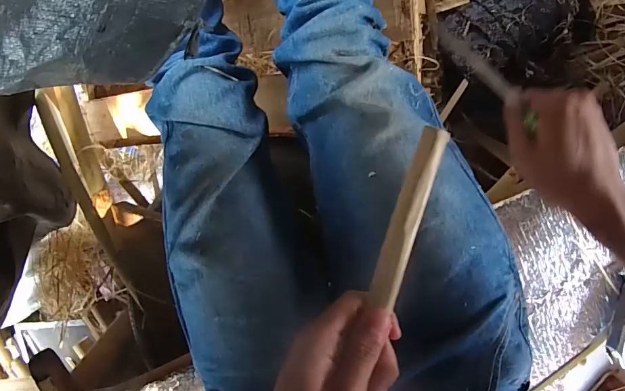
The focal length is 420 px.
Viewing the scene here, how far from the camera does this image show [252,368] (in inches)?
12.75

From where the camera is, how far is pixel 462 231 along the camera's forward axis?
339 mm

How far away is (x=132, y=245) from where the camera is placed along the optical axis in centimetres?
61.1

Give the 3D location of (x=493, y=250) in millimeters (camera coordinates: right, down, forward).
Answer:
(163, 51, 353)

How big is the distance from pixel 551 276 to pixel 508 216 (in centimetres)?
10.1

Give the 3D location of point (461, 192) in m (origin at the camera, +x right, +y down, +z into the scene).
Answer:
(0.131, -0.003, 0.352)

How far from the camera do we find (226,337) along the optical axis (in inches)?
13.14

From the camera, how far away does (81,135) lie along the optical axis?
594mm

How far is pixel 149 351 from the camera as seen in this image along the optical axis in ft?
2.175

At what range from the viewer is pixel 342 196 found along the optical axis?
356mm

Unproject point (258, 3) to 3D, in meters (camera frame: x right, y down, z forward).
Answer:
(-0.084, -0.263, 0.533)

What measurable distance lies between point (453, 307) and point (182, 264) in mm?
237

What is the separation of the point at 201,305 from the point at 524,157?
0.284 meters

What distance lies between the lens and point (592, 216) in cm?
23.1

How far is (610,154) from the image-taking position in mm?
233
